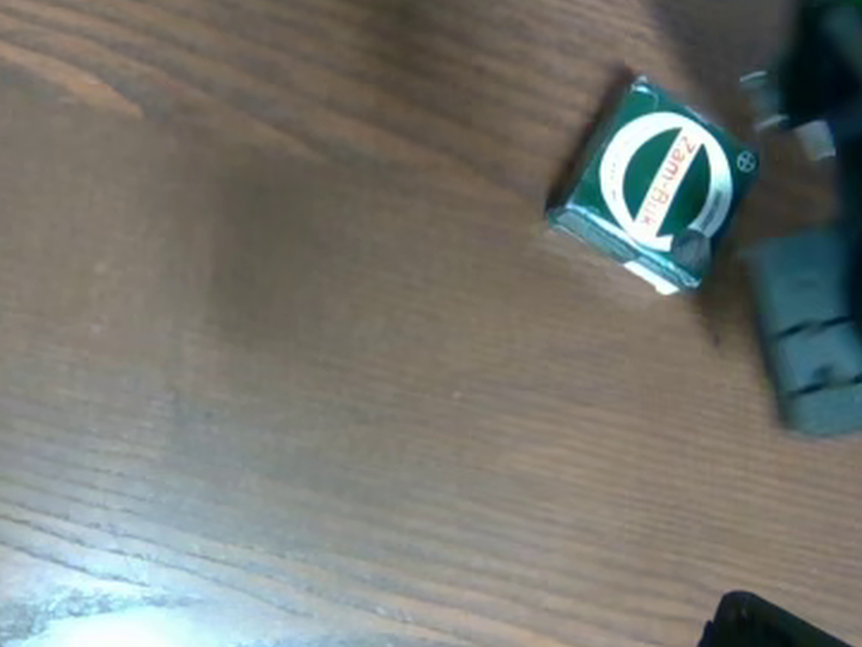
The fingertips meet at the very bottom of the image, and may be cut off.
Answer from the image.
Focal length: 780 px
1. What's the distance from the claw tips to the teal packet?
~0.269 m.
